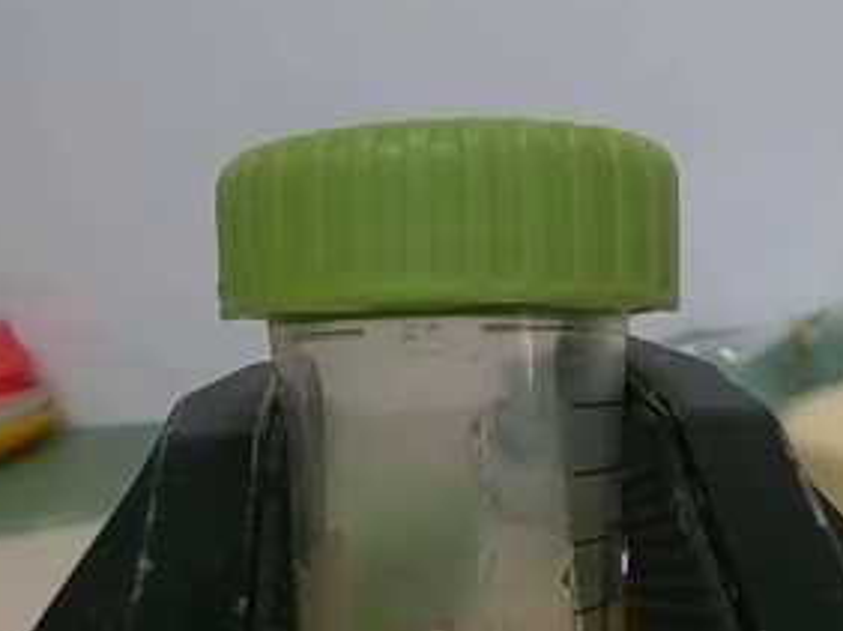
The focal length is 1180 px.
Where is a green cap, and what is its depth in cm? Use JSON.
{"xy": [411, 216], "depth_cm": 7.9}
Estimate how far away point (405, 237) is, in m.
0.079
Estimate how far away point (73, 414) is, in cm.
82.4
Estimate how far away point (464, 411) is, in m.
0.081
